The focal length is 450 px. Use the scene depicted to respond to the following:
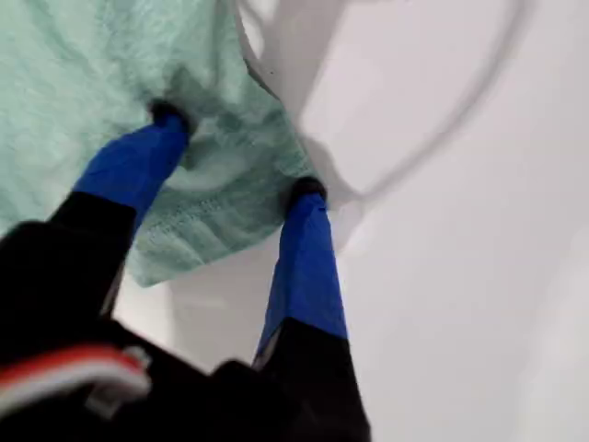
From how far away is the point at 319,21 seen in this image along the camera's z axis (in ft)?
0.513

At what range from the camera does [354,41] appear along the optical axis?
0.516 ft

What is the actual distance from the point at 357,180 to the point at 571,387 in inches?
5.64

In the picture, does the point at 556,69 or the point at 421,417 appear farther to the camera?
the point at 421,417

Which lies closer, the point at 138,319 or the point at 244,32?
the point at 244,32

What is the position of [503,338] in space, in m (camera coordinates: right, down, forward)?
(0.096, 0.053, 0.206)

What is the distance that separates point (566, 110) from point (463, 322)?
99 millimetres

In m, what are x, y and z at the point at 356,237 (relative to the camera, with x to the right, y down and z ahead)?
(0.028, 0.007, 0.195)

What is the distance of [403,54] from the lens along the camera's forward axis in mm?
156

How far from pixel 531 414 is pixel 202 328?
0.171 m

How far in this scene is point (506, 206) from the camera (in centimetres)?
17.5

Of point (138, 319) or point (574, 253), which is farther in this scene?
point (138, 319)

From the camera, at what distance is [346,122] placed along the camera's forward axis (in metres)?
0.171

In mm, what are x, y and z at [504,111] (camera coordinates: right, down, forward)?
(74, -38, 159)

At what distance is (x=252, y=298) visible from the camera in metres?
0.224

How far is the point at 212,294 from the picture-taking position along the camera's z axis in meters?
0.228

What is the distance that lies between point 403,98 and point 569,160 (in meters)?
0.063

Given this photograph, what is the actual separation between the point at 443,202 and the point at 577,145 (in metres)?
0.049

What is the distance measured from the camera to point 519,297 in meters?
0.194

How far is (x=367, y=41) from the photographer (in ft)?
0.513
